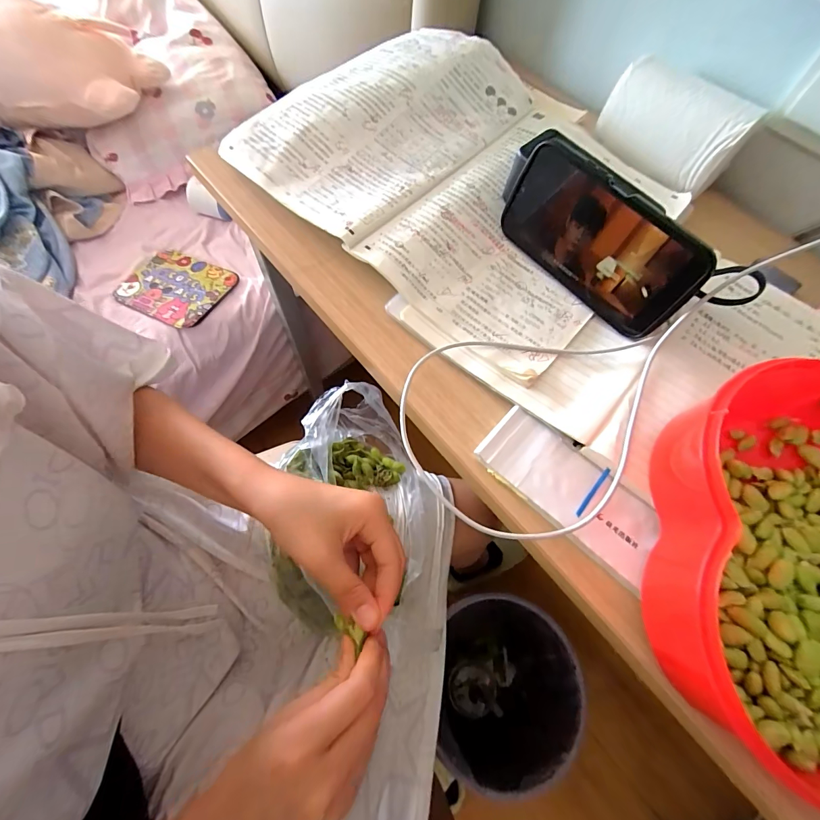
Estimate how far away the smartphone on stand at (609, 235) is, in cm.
31.5
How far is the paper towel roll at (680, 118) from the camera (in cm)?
38.8
